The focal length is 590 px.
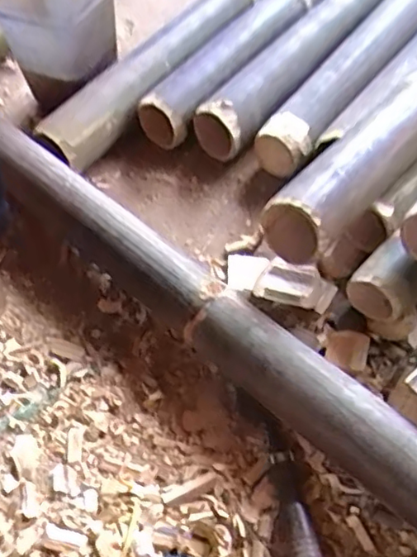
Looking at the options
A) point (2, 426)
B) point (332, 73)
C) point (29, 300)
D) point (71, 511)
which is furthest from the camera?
point (332, 73)

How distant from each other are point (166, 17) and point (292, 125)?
29.0cm

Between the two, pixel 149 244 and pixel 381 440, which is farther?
pixel 149 244

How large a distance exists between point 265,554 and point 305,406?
0.123 metres

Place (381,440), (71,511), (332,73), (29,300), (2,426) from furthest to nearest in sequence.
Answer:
(332,73), (29,300), (2,426), (71,511), (381,440)

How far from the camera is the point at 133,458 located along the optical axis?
494mm

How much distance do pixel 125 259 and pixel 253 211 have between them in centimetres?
18.8

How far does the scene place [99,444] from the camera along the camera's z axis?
19.78 inches

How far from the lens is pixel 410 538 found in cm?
43.8

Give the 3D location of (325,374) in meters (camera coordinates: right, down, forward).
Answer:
(0.091, 0.076, 0.455)

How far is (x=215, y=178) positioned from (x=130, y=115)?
12.3 centimetres

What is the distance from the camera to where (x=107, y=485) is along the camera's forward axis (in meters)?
0.477

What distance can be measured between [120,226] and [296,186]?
6.62 inches

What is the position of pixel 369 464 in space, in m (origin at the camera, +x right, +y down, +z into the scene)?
(0.118, 0.135, 0.414)

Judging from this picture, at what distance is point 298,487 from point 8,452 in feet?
0.831

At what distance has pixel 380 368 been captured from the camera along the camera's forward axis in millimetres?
535

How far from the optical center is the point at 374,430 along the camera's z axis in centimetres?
42.0

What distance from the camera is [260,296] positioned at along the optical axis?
22.79 inches

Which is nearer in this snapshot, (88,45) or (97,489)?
(97,489)

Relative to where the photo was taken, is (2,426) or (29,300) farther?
(29,300)

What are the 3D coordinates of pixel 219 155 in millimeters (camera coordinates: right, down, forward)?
(12, -134, 711)

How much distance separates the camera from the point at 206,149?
0.719 meters

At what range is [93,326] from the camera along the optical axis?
0.586 meters
